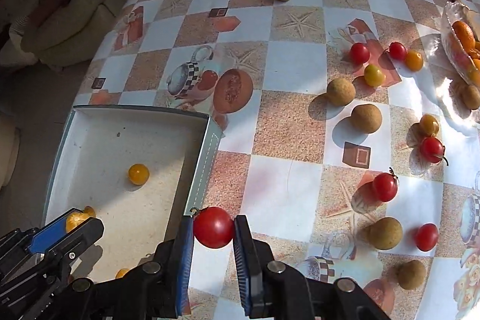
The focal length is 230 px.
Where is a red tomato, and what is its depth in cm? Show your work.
Pixel: (213, 227)
Edges: (210, 206), (214, 249)
Size in pixels = √((214 - 210)² + (249 - 206)²) = 43 px
True size ≈ 2.2 cm
Depth = focal length · true size / size in pixels = 230 · 2.2 / 43 = 11.8 cm
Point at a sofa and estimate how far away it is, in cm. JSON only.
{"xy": [74, 19], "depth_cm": 77.0}
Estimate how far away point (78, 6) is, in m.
0.69
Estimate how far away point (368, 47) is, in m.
0.18
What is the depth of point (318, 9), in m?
0.21
